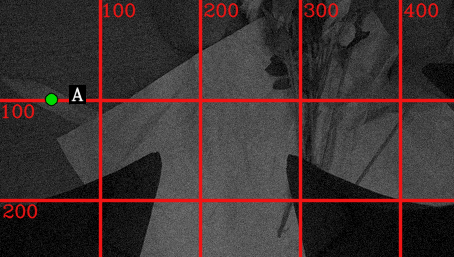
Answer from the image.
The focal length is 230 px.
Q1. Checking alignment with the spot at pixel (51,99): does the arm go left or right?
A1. left

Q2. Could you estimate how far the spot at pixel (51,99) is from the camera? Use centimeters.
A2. 29.1

